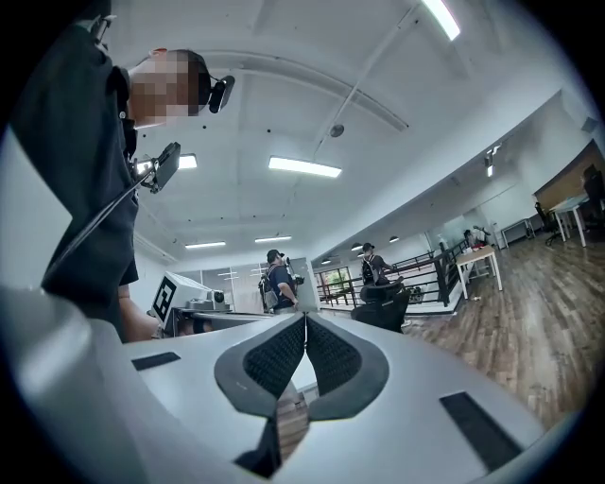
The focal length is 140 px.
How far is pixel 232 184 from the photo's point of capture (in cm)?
296.2

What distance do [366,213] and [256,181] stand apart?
2713 mm

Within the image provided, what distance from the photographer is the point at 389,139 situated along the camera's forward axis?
2309 millimetres

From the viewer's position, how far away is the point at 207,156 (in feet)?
6.916

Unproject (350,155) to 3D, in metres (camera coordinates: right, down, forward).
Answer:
(0.966, -1.903, 2.739)

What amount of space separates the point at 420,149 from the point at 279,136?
2.511 meters

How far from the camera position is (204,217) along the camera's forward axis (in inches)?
148.17

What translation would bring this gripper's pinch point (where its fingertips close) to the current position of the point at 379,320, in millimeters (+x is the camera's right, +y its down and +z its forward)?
(596, 566, 879)

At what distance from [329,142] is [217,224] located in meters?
4.036

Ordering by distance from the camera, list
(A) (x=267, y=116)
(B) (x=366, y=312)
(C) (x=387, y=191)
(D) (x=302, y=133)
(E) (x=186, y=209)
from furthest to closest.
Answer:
(E) (x=186, y=209) → (C) (x=387, y=191) → (D) (x=302, y=133) → (A) (x=267, y=116) → (B) (x=366, y=312)

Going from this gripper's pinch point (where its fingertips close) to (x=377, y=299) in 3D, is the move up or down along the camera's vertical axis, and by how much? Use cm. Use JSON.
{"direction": "down", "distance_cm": 34.0}

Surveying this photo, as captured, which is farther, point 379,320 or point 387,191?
point 387,191

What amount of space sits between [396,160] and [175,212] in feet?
18.346

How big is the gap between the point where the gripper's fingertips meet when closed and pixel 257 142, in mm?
2895

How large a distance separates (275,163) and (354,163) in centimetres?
209.6

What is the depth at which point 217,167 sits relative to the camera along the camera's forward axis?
2428 millimetres

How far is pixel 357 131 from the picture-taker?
7.217 feet

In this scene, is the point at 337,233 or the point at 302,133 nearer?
the point at 302,133

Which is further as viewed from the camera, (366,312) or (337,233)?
(337,233)

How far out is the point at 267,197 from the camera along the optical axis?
11.977 feet

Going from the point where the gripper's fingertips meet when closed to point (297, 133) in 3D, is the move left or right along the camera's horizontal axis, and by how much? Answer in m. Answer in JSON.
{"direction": "left", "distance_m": 0.139}

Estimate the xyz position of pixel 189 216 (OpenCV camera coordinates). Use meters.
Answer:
(-3.400, -0.803, 3.483)

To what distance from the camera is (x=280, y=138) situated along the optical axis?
2192 millimetres

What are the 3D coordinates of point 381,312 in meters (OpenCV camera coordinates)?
(0.577, 0.527, 0.954)

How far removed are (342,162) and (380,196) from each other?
113.3cm

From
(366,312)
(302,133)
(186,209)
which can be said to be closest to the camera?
(366,312)

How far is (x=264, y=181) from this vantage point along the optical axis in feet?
10.187
